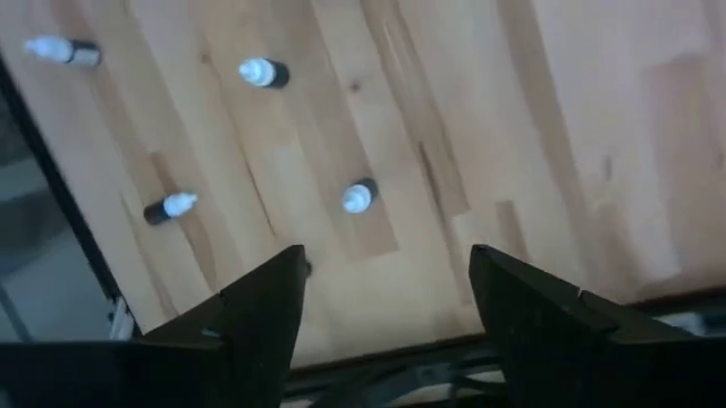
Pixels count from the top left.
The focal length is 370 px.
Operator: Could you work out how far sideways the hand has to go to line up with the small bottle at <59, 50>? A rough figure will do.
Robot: left 0.23 meters
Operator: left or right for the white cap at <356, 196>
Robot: left
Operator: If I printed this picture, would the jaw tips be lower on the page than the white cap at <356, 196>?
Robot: yes
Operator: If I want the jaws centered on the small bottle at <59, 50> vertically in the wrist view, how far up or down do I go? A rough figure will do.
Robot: up 0.07 meters
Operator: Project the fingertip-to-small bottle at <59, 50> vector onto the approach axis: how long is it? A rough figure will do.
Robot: approx. 0.19 meters
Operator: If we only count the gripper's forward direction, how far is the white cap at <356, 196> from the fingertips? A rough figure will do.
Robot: approx. 0.13 meters
